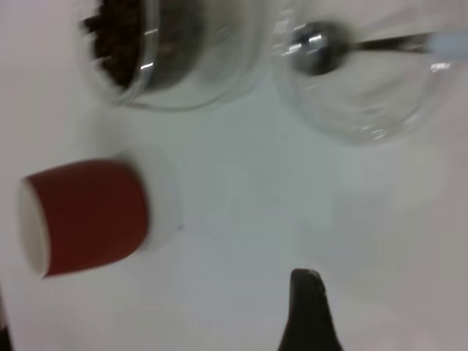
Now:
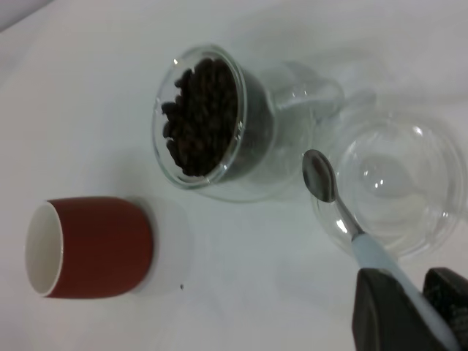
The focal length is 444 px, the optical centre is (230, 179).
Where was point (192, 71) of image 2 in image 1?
out of view
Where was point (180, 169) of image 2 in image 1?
[120, 87]
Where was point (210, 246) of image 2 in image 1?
[196, 176]
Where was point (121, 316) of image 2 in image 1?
[140, 280]
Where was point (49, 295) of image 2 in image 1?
[46, 274]
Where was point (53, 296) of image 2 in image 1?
[51, 274]
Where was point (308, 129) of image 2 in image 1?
[252, 2]
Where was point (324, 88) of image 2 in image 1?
out of view
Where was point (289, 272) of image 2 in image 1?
[277, 172]
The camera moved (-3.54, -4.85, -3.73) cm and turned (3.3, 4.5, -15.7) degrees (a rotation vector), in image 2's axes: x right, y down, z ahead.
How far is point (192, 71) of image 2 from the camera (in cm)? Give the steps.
Same point in image 1: out of view, so can't triangulate
Estimated depth ~ 28.5 cm
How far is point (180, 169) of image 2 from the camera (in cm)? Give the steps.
Same point in image 1: (120, 87)
Lens distortion: small
With the camera's turn undone = (120, 87) rotated by (-3.3, -4.5, 15.7) degrees = (110, 80)
Disparity in y = 80 - 169 = -89 px
Pixels from centre = 80 - 179 = -99 px
Depth = (focal length * move down - pixels from centre * move ahead) / disparity = (444 * (-4.85) - (-99) * (-3.73)) / (-89) = (-2153.4 - 369.27) / (-89) = -2522.67 / (-89) = 28.3 cm
